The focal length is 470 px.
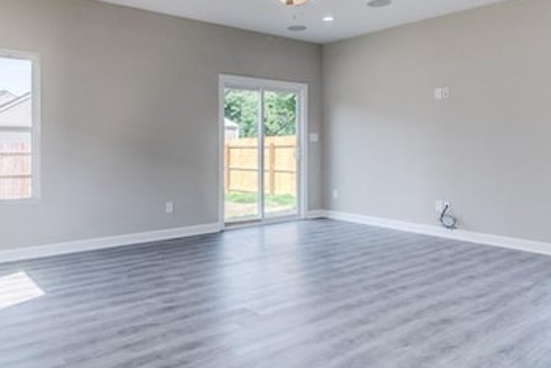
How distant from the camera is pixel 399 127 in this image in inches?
266

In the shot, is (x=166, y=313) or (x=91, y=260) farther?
(x=91, y=260)

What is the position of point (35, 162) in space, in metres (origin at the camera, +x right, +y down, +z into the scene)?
(-2.56, -0.23, 4.77)

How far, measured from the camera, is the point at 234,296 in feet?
12.4

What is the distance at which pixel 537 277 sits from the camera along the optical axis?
4552mm

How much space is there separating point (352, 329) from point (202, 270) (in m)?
1.77

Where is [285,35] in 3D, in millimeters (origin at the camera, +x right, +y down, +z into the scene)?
(136, -2261, 7001)

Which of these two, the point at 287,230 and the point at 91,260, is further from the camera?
the point at 287,230

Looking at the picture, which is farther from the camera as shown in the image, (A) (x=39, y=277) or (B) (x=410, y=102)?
(B) (x=410, y=102)

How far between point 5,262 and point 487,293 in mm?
4442

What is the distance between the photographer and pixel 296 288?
13.2 ft

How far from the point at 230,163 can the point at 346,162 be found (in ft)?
6.19

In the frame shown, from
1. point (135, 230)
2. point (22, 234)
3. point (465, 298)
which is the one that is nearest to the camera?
point (465, 298)

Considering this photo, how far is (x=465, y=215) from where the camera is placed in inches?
243

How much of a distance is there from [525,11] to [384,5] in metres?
1.52

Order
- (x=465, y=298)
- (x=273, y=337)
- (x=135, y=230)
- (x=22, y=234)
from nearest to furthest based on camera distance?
(x=273, y=337), (x=465, y=298), (x=22, y=234), (x=135, y=230)

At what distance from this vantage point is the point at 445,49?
244 inches

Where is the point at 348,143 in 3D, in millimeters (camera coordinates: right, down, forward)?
(1095, -651, 7408)

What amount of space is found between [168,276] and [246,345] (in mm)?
1587

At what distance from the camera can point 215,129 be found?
251 inches

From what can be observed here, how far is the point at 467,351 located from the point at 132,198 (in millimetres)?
3934

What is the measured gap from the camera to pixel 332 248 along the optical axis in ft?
18.3

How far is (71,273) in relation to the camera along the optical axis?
4285 mm
